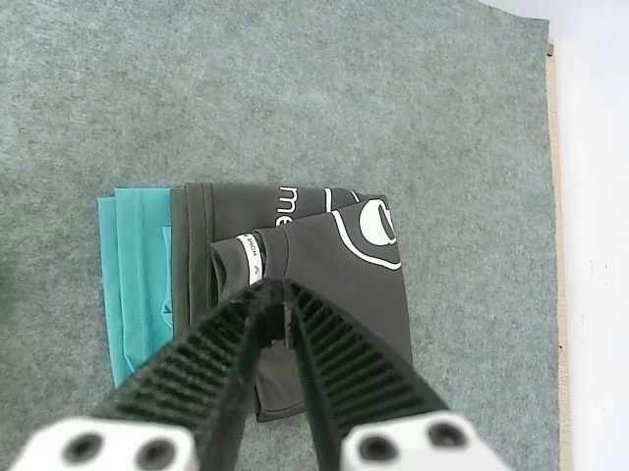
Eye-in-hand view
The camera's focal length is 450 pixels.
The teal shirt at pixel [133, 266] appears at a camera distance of 29.1 cm.
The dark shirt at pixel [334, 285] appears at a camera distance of 32.0 cm.
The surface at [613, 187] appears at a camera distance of 42.4 cm.
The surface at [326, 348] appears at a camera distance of 10.2 cm.
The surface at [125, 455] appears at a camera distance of 7.0 cm.
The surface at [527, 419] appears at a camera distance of 40.0 cm.
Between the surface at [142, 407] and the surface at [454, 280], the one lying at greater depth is the surface at [454, 280].
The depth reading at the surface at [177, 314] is 28.1 cm.
